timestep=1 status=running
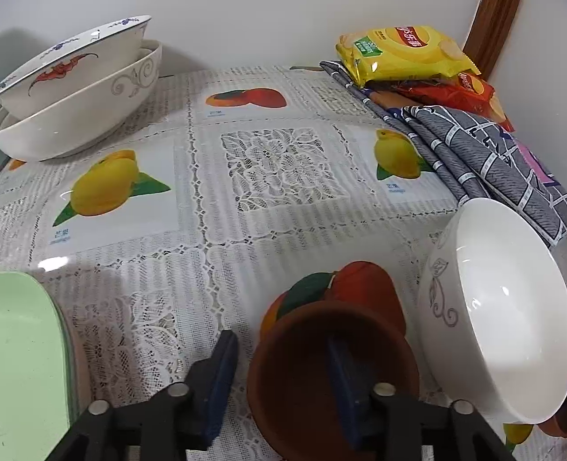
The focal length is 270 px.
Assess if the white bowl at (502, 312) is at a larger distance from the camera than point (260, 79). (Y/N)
N

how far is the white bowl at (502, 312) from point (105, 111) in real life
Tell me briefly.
Best guess: 0.326 m.

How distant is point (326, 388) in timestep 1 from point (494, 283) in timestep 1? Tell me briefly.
Around 0.129 m, point to point.

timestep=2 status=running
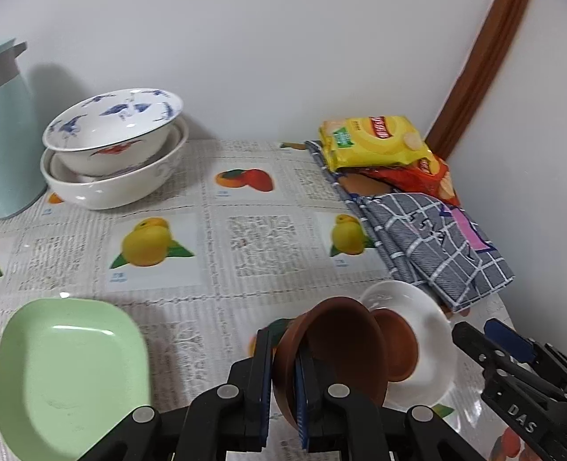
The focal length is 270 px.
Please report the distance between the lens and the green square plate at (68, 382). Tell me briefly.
About 0.140 m from the camera.

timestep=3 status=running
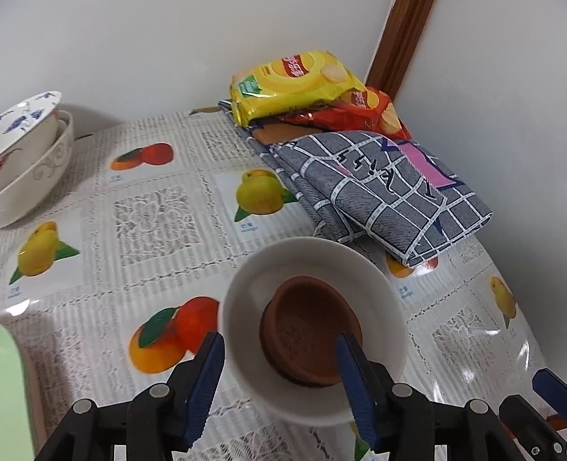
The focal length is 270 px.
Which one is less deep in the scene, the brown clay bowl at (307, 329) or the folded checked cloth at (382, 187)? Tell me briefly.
The brown clay bowl is nearer the lens.

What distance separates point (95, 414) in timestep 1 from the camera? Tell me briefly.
It's 0.052 m away.

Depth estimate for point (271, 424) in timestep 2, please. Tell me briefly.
Maybe 0.178 m.

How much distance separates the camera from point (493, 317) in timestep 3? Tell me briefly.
The depth is 0.244 m.

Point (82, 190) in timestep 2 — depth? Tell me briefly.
0.216 m, roughly.

